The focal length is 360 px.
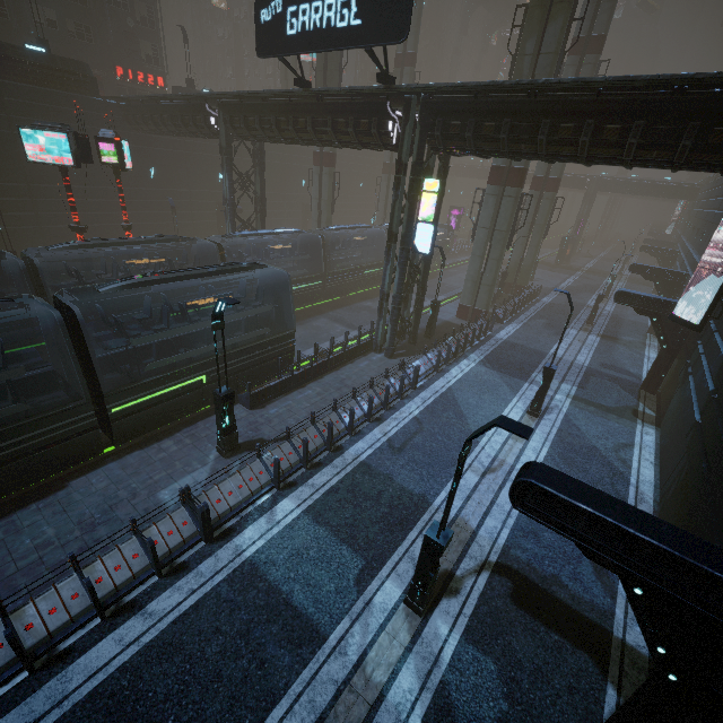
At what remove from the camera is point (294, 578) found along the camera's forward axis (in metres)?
8.91

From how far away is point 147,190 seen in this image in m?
31.5

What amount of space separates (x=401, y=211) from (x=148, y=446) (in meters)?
15.0

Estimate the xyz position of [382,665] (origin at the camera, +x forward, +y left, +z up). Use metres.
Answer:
(7.50, -0.43, -6.31)

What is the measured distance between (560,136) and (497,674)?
605 inches

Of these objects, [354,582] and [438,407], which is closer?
[354,582]

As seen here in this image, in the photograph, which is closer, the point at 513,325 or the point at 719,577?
the point at 719,577

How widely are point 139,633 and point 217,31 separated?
9595 centimetres

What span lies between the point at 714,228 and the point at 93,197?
46.6 m

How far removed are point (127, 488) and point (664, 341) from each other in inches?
960

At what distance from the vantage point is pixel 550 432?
50.8 ft

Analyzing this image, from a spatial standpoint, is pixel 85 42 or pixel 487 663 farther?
pixel 85 42

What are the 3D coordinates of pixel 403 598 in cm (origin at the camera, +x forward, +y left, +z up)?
(879, -103, -575)

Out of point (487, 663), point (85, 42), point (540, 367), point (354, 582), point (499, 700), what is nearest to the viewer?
point (499, 700)

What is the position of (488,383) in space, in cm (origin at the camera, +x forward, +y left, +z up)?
(1875, -659, -114)

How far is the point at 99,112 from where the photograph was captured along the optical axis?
90.0ft

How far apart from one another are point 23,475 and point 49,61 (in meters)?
30.2

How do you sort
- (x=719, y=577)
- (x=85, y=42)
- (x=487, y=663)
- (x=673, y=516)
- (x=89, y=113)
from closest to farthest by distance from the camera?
(x=719, y=577) → (x=487, y=663) → (x=673, y=516) → (x=89, y=113) → (x=85, y=42)

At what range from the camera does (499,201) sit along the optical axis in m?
23.4

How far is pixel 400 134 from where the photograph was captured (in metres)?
15.9

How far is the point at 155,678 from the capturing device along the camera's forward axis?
6973 millimetres

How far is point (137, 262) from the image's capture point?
16.9 m

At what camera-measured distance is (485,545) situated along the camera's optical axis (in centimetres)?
1029
